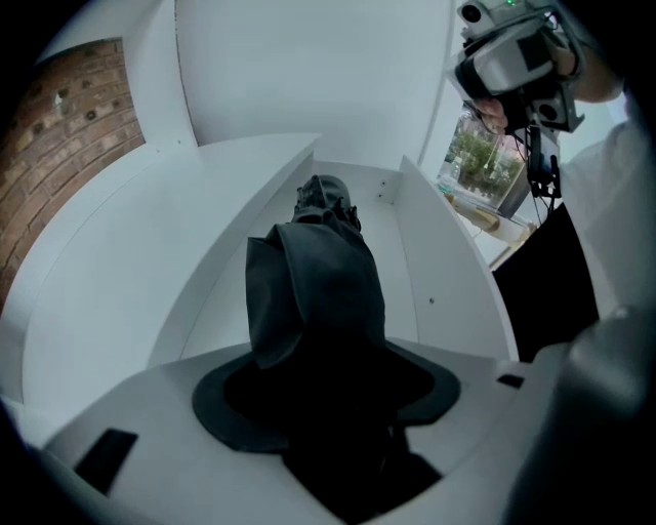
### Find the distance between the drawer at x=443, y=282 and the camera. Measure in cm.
13.6

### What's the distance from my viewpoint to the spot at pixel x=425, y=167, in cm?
52.2

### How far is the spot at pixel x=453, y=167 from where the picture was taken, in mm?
533

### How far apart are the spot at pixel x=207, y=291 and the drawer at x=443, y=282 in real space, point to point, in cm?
19.7

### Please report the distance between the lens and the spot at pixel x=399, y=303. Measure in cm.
18.3

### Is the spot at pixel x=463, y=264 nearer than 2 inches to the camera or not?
nope

